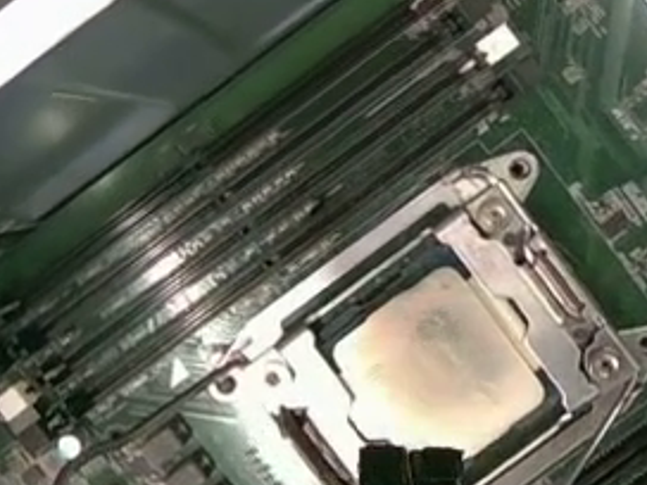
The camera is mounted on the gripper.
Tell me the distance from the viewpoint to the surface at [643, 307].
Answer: It's about 24.3 centimeters away.
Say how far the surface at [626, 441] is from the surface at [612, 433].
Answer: It's about 0.4 centimeters.
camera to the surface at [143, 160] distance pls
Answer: Looks like 24.6 centimeters.
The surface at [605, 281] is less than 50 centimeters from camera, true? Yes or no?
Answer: yes
